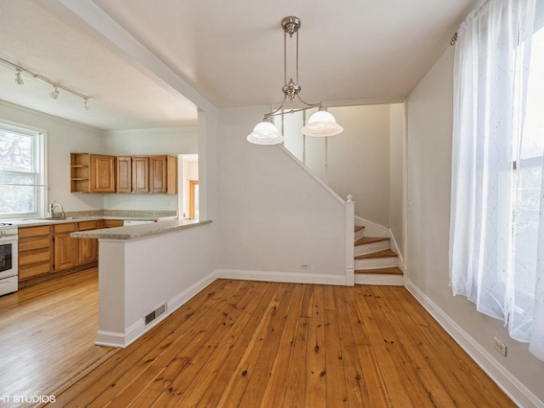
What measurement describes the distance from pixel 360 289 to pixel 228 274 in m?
2.02

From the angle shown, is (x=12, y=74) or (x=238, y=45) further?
(x=12, y=74)

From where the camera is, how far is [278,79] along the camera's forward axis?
2.89 metres

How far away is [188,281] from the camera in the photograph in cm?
314

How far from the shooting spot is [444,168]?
231 cm

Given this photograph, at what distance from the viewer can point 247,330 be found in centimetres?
235

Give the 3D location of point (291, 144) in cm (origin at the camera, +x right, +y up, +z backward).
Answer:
(42, 124, -502)

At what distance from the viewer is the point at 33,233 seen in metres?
3.79

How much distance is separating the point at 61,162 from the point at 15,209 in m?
1.10

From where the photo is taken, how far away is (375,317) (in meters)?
2.55

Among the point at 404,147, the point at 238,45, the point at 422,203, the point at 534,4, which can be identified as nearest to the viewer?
the point at 534,4

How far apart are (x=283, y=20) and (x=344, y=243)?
110 inches

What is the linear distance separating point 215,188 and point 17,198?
11.3 feet

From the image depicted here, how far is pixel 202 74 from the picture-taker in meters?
2.85

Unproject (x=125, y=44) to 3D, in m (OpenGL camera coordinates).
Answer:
(-1.25, 1.37, -2.15)

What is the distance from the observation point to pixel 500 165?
1.48 m

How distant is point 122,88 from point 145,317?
298cm

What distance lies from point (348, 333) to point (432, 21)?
2.78 metres

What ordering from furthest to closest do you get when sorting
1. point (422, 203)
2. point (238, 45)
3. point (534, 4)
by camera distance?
1. point (422, 203)
2. point (238, 45)
3. point (534, 4)

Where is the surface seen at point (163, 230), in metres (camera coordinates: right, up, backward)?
(-1.11, -0.27, -2.56)

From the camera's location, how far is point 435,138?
251 centimetres

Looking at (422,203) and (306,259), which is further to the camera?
(306,259)
